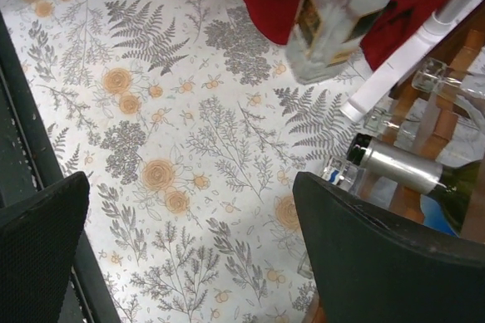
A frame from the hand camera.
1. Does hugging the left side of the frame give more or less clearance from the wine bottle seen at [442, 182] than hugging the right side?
more
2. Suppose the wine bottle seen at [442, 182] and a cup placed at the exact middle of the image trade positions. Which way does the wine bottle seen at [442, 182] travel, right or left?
left
